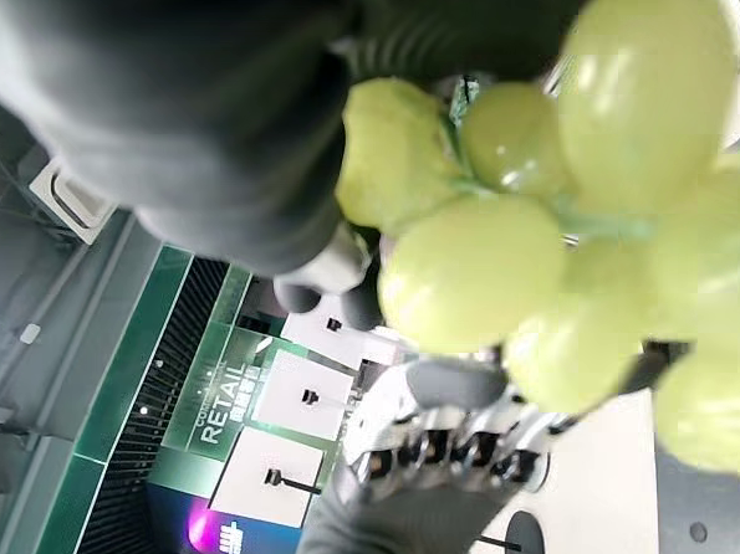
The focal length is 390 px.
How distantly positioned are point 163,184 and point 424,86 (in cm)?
6.6

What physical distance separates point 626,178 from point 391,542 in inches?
6.11

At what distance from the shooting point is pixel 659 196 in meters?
0.073

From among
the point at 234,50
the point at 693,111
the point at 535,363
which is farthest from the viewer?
the point at 535,363

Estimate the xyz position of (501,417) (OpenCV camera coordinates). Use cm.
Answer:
(5.5, 5.9, 16.3)

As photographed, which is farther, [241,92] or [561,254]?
[561,254]

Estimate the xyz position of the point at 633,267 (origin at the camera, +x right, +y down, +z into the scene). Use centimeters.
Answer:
(5.2, -0.2, 7.8)

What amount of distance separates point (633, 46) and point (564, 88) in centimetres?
1.2

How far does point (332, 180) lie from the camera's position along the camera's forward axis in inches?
2.85

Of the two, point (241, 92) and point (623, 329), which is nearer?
point (241, 92)

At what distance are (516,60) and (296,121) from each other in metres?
0.057

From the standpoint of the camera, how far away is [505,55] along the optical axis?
0.085m

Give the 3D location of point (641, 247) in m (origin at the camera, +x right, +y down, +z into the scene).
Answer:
(0.053, -0.006, 0.078)

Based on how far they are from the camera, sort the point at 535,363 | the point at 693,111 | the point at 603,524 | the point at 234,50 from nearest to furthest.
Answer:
the point at 234,50, the point at 693,111, the point at 535,363, the point at 603,524

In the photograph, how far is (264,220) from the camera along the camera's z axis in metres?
0.064

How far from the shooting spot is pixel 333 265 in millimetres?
100

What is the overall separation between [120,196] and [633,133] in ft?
0.270

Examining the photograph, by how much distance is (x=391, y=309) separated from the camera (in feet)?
0.286

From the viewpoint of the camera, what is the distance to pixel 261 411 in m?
1.194

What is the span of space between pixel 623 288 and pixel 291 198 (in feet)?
0.218

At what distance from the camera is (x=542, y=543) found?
1339 millimetres

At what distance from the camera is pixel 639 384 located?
14.0 centimetres

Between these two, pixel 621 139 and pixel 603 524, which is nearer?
pixel 621 139
